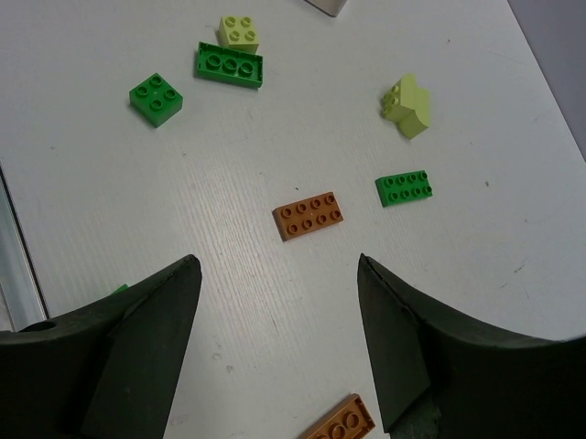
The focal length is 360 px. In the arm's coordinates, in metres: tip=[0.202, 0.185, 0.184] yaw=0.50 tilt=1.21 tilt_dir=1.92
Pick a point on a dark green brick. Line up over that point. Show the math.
Dark green brick: at (156, 100)
Spot straight below the gripper: (212, 298)
Gap right in the picture ≈ -0.064 m
Gap up in the picture ≈ 0.162 m
Picture right, in the arm's axes = (cos(yaw), sin(yaw)) = (cos(0.50), sin(0.50)) = (0.878, 0.479)
Picture up, in the arm's axes = (-sin(yaw), cos(yaw)) = (-0.479, 0.878)
Move = gap right × picture right + gap up × picture up = -0.064 × (0.878, 0.479) + 0.162 × (-0.479, 0.878) = (-0.134, 0.112) m
Goal = tip + move = (0.202, 0.185) + (-0.134, 0.112) = (0.068, 0.297) m
Distance to move = √((-0.134)² + 0.112²) = 0.175 m
Already lined up (within 0.02 m)? 0.175 ≥ 0.02, so no
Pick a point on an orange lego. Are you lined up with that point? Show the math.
Orange lego: at (308, 215)
Spot straight below the gripper: (212, 298)
Gap right in the picture ≈ 0.083 m
Gap up in the picture ≈ 0.081 m
Picture right, in the arm's axes = (cos(yaw), sin(yaw)) = (cos(0.50), sin(0.50)) = (0.878, 0.479)
Picture up, in the arm's axes = (-sin(yaw), cos(yaw)) = (-0.479, 0.878)
Move = gap right × picture right + gap up × picture up = 0.083 × (0.878, 0.479) + 0.081 × (-0.479, 0.878) = (0.034, 0.111) m
Goal = tip + move = (0.202, 0.185) + (0.034, 0.111) = (0.236, 0.296) m
Distance to move = √(0.034² + 0.111²) = 0.116 m
Lined up (within 0.02 m)? 0.116 ≥ 0.02, so no
